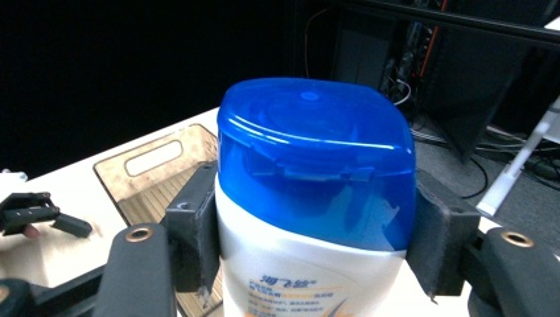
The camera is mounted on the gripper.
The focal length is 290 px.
1. Judging from the image, how far is the point at column 342, row 71 from the point at column 120, row 66, in m?
0.93 m
2. Which is at a greater distance from the camera, the bottle at column 311, row 218 or the point at column 313, row 48?
the point at column 313, row 48
3. depth of the point at column 342, row 71
(in m)
1.36 m
4. Depth to the point at column 443, row 145, please. (in m)
1.63 m
5. quick q: the point at column 64, row 270 farther from cam than the point at column 543, row 181? Reply YES or NO.
NO
